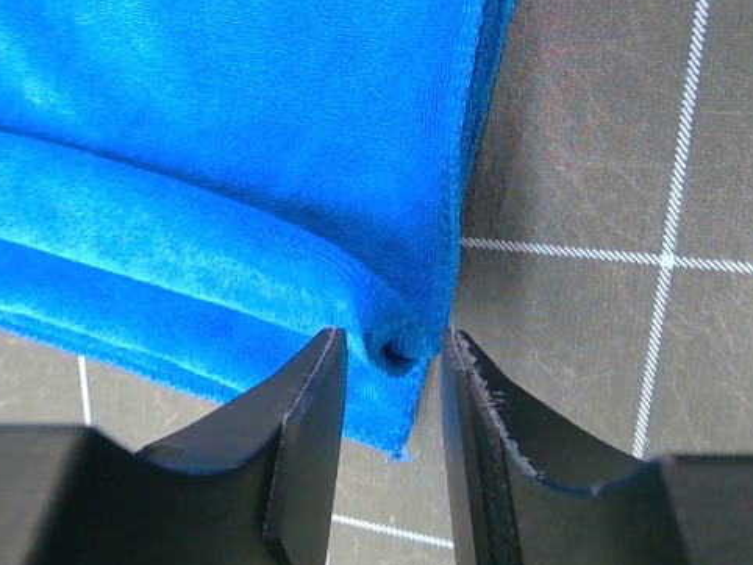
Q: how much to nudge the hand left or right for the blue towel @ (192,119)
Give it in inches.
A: left: 2.5 inches
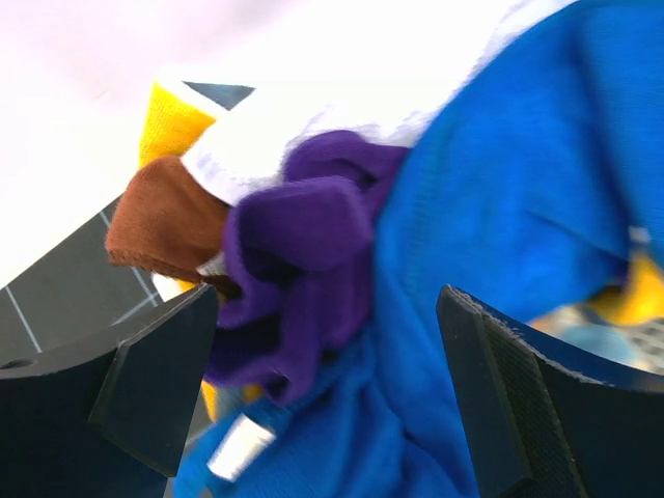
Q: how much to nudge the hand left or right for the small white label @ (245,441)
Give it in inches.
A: left: 1.3 inches
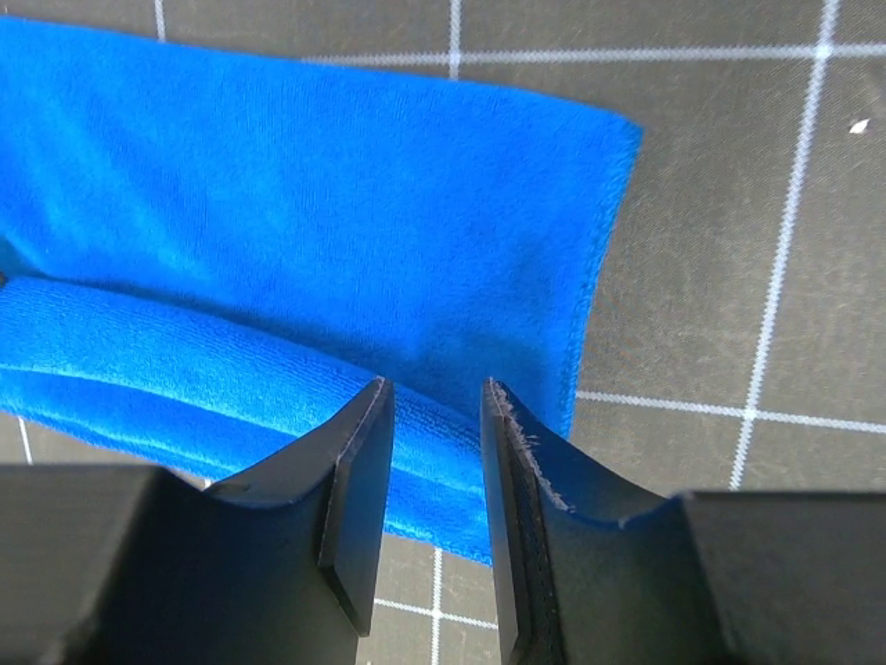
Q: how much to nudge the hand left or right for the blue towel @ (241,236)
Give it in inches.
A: left: 2.8 inches
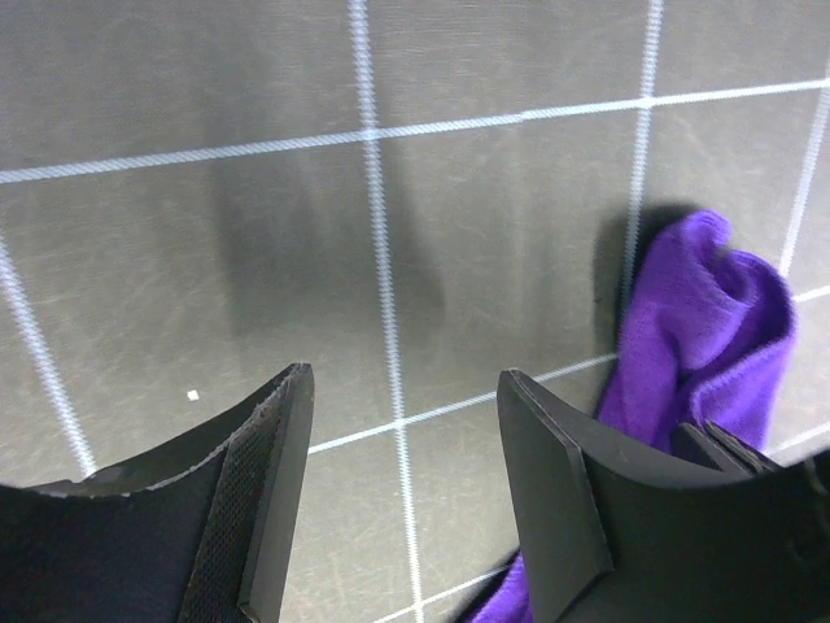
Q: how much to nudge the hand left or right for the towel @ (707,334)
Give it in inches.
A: right: 4.6 inches
